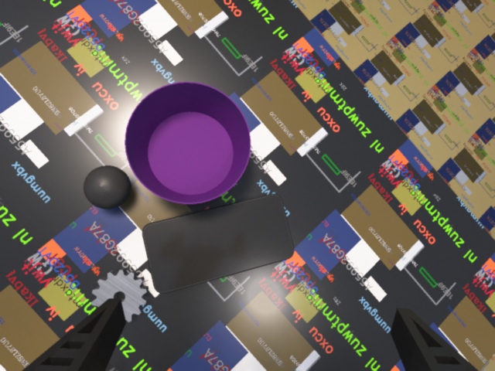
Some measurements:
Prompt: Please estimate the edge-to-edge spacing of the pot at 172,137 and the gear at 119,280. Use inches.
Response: 3

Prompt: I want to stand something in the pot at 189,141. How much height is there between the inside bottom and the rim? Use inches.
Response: 2

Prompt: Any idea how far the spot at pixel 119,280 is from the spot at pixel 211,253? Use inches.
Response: 4

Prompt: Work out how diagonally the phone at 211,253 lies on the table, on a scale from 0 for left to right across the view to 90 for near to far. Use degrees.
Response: 14

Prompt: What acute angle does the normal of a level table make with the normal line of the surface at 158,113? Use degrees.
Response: 77

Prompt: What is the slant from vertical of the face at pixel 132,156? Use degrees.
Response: 9

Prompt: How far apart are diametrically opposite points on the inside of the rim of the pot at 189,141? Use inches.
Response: 4

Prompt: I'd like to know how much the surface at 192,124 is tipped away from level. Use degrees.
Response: 0

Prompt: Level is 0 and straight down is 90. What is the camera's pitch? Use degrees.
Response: 80

